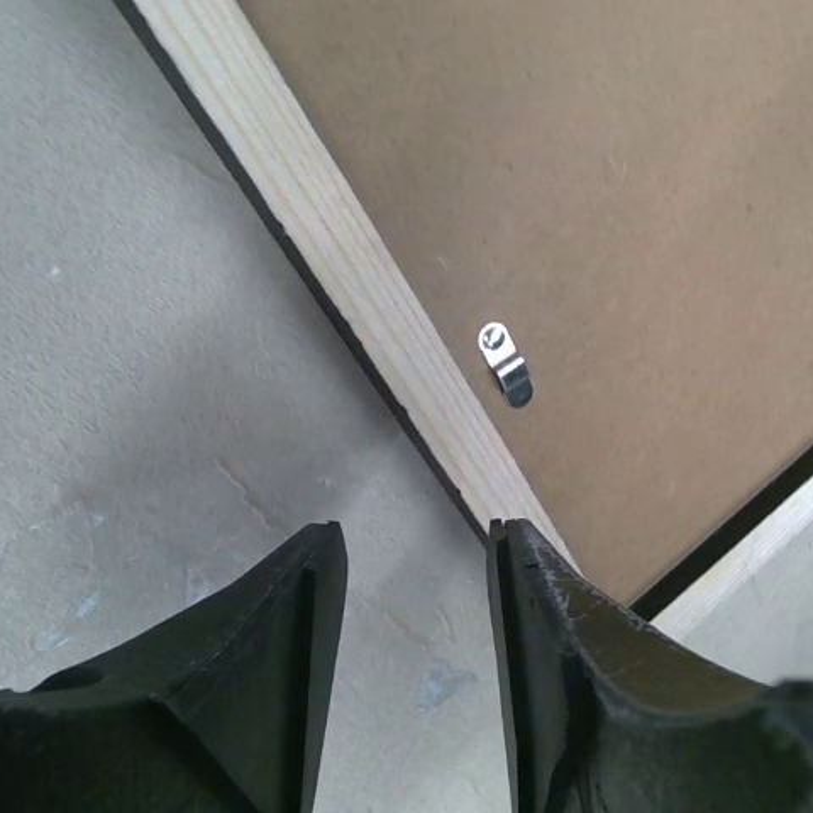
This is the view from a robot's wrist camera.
What lateral offset separates the small metal clip at (x=493, y=339) from the gripper's fingertips (cm)?
right by 1.6
Tool tip moves 3 centimeters along its heading. Still short of the small metal clip at (x=493, y=339) afterwards? True or false?
true
